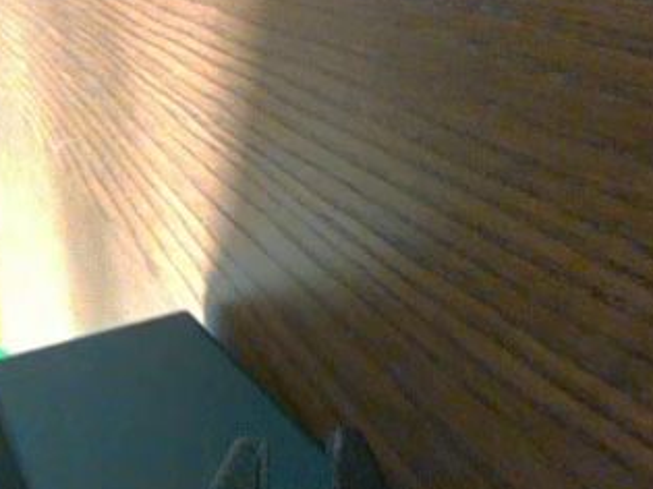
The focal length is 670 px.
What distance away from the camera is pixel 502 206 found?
5.31 inches

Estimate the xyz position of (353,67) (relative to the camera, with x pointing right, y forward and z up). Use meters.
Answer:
(0.006, 0.166, 0.043)

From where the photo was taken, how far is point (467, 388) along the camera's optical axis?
15.2 cm

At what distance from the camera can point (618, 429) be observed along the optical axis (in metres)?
0.122

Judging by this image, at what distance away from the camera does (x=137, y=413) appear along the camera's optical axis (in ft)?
0.685

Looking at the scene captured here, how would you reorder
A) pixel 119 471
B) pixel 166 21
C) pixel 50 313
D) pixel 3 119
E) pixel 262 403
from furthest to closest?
pixel 3 119, pixel 50 313, pixel 166 21, pixel 262 403, pixel 119 471

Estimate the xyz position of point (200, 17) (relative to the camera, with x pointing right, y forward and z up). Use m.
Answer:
(-0.045, 0.232, 0.080)

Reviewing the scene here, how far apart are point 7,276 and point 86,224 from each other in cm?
46.4

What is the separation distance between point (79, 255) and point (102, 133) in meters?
0.130

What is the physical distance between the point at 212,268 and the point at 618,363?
17.1cm

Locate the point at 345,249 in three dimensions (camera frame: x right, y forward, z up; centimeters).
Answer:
(0.5, 18.3, -0.1)

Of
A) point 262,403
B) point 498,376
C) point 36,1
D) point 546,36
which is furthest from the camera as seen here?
point 36,1

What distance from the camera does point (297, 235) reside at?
203 millimetres

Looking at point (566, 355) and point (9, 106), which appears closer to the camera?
point (566, 355)

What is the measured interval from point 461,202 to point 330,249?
0.176 ft

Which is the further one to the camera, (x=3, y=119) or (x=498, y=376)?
(x=3, y=119)

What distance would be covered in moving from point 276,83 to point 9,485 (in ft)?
0.434

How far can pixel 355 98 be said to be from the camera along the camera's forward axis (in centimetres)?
16.7

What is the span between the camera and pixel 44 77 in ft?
1.495

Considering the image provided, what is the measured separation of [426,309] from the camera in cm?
15.9

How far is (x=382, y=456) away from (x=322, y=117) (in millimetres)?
93

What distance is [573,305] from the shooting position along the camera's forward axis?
0.412ft

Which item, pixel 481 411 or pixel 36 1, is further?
pixel 36 1
